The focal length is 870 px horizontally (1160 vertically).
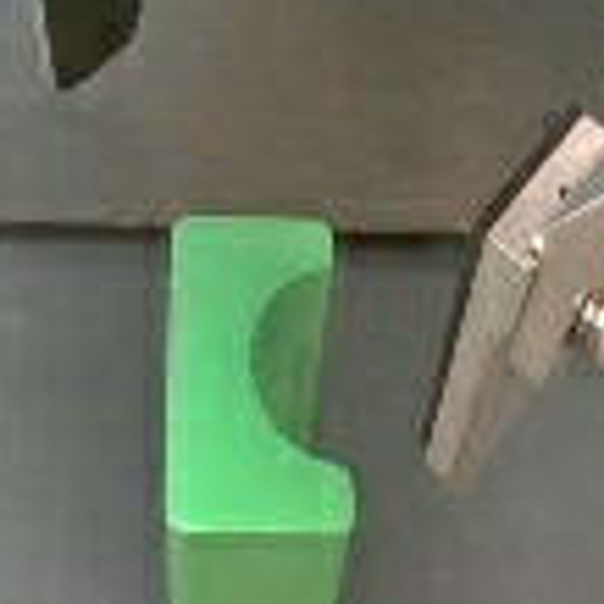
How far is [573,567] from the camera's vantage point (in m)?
0.27

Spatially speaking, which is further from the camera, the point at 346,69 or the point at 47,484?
the point at 346,69

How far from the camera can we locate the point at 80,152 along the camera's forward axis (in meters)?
0.31

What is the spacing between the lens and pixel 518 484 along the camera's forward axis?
287mm

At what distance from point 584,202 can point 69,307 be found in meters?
0.23

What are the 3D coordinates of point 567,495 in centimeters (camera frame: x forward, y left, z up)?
(28.7, -8.6, -4.8)

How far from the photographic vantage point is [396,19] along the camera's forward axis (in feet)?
1.03

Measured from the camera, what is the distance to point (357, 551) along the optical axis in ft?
0.88

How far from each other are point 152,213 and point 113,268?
0.069 ft

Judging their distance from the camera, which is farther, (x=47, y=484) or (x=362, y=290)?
(x=362, y=290)

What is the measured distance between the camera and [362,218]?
323 millimetres

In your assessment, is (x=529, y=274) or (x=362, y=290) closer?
(x=529, y=274)

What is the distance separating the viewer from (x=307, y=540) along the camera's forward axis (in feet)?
0.53

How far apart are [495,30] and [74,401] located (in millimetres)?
178

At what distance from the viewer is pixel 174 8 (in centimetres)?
30.6

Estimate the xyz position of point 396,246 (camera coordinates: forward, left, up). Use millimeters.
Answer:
(332, -35, 15)

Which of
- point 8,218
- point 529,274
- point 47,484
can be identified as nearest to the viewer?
point 529,274

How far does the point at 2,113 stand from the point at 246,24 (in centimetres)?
9.0

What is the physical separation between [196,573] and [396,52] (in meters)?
0.19

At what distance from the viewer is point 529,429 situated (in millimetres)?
298

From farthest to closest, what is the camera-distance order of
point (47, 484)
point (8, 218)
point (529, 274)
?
point (8, 218) → point (47, 484) → point (529, 274)

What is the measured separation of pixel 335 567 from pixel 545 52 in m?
0.20

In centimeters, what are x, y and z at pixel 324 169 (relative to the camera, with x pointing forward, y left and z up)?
(32.0, -0.7, 3.6)
